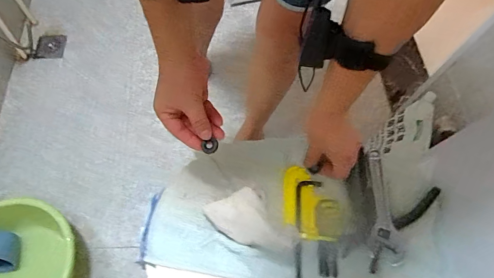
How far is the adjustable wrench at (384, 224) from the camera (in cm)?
50.3
